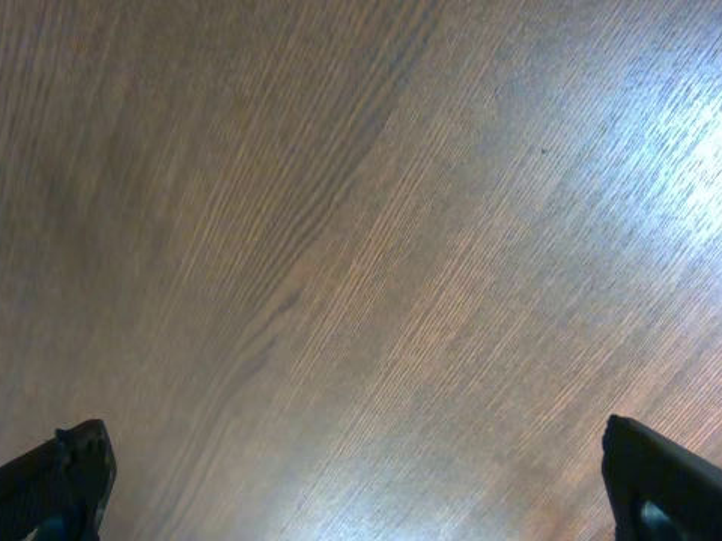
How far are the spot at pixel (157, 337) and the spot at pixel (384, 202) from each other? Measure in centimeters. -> 17.0
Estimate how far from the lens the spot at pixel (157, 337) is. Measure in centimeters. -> 31.1
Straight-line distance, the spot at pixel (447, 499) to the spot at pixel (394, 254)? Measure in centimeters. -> 19.1
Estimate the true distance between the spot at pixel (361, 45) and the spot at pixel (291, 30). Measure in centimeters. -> 3.7
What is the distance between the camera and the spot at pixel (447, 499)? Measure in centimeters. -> 35.3
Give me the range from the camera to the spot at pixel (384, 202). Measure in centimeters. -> 27.8
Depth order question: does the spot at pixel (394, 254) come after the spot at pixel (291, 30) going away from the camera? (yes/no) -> yes
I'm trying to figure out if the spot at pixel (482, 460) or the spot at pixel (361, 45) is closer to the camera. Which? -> spot at pixel (361, 45)
